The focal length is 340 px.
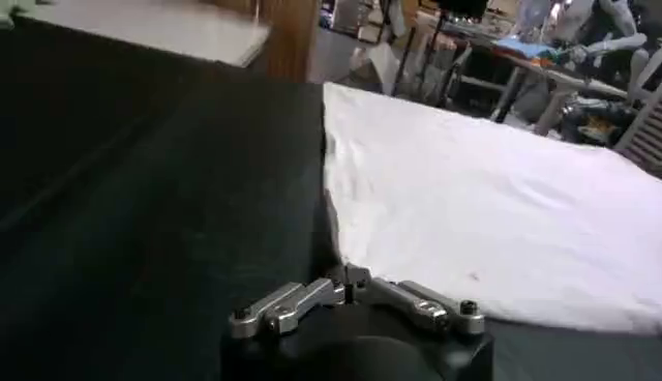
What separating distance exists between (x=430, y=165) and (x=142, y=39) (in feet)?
1.921

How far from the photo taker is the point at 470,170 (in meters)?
0.453

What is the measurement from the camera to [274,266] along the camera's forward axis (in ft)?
0.813

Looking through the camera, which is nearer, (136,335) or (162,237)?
(136,335)

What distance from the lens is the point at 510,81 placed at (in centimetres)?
381.6

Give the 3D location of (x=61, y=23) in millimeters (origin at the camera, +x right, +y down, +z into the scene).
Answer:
(-484, -303, 615)

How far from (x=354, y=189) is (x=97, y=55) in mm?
455

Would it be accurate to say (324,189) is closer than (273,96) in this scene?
Yes

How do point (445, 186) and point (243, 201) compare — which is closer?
point (243, 201)

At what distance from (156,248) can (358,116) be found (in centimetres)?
36.4

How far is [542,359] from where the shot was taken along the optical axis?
0.230 metres

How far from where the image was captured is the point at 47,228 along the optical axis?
232mm

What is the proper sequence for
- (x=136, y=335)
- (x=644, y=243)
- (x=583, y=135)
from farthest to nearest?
(x=583, y=135)
(x=644, y=243)
(x=136, y=335)

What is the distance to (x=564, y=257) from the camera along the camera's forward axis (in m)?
0.331

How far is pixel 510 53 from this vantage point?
186.4 centimetres

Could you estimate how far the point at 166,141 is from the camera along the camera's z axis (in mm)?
355

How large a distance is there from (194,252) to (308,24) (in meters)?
0.912

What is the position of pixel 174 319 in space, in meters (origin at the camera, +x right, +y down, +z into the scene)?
(-0.090, 0.075, 0.199)

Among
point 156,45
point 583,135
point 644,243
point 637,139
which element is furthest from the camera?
point 583,135

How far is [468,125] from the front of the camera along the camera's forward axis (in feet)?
1.963

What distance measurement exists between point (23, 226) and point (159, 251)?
9.1 cm

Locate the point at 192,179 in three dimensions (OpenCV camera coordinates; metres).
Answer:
(-0.124, -0.010, 0.312)

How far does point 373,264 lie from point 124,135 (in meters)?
0.282
